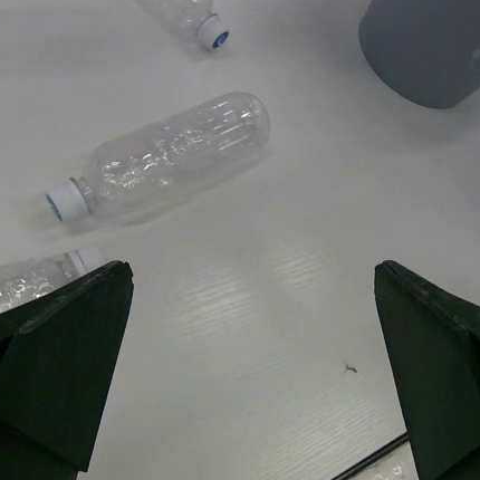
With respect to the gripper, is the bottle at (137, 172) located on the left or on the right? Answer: left
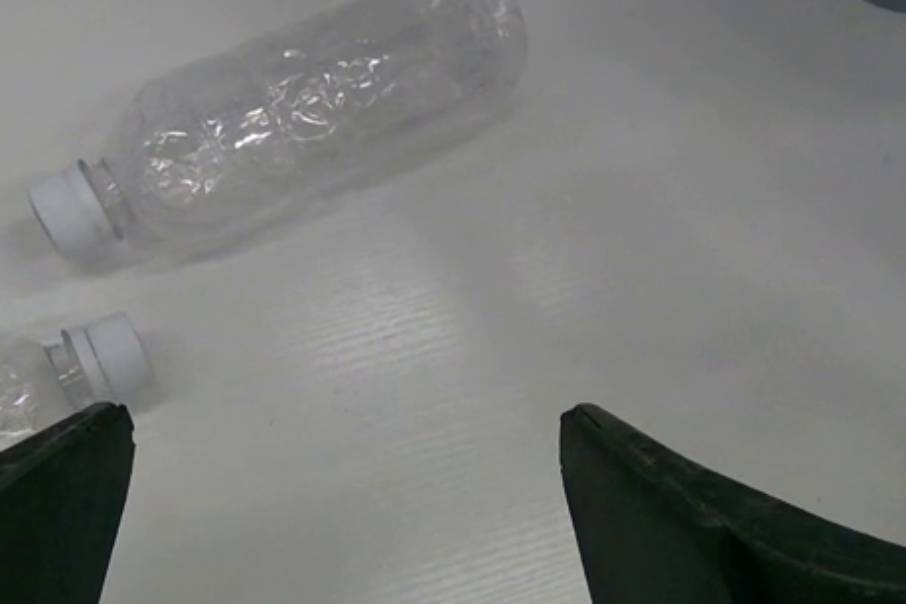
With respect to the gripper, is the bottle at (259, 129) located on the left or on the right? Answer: left
